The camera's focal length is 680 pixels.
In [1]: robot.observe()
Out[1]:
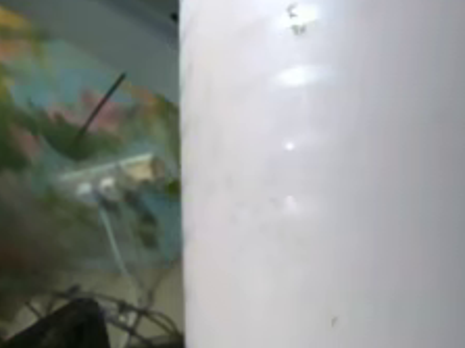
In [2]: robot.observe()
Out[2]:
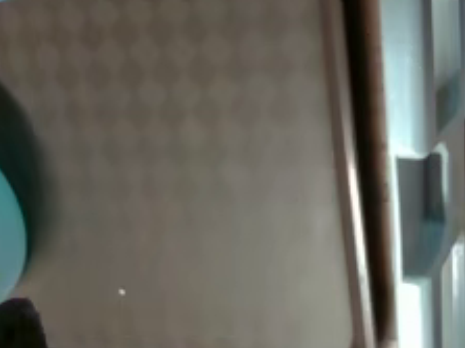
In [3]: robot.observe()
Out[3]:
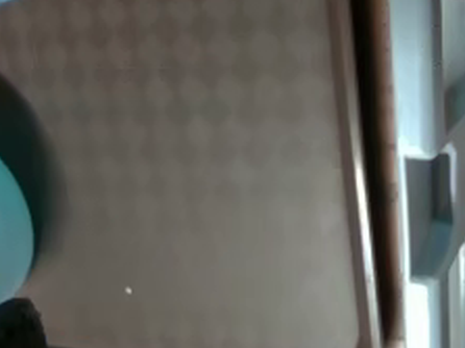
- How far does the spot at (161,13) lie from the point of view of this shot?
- around 28.6 centimeters
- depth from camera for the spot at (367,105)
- around 25.3 centimeters
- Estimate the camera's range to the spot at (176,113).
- around 30.0 centimeters
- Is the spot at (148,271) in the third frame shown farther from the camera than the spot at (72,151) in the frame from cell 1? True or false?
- false
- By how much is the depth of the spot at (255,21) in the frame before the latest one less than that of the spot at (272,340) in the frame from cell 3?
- 5.3 centimeters
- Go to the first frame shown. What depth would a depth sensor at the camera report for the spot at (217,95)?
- around 7.8 centimeters
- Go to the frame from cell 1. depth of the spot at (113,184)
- around 157.0 centimeters
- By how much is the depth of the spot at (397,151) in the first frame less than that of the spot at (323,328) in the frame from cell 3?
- 23.7 centimeters
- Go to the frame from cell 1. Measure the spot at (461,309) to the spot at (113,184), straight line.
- around 153.3 centimeters
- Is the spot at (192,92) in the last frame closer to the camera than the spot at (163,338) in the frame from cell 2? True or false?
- true
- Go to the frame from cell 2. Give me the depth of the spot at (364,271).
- around 27.5 centimeters
